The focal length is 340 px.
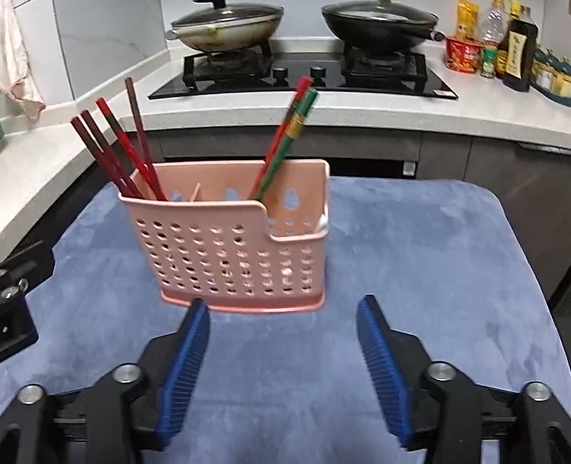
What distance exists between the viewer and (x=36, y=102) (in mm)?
672

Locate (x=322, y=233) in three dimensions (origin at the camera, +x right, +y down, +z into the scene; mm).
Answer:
(32, 2, 296)

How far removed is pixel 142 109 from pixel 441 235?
693 millimetres

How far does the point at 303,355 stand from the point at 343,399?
0.198 feet

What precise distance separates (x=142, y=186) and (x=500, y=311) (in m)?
0.41

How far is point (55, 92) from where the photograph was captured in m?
0.68

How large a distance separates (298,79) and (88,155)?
52.3 centimetres

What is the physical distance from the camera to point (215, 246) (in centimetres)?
30.1

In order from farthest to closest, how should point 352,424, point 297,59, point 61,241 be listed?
point 297,59 > point 61,241 > point 352,424

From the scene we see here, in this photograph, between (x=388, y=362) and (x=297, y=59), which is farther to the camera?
(x=297, y=59)

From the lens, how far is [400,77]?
78.3 centimetres

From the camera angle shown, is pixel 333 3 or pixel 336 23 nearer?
pixel 336 23

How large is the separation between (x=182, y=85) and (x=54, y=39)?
369mm

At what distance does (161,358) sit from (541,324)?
15.89 inches

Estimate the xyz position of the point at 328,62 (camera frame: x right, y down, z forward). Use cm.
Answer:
(12.8, -50.4, 93.4)

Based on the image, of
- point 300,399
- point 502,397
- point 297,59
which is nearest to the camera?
point 502,397

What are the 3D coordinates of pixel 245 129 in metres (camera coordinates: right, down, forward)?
(-0.085, -0.217, 0.711)

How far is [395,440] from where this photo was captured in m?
0.25

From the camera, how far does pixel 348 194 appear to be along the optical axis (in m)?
0.51

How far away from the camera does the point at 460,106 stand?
0.66 metres

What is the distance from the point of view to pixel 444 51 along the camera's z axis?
1.01 m

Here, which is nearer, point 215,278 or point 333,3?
point 215,278

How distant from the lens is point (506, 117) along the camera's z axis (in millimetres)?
624
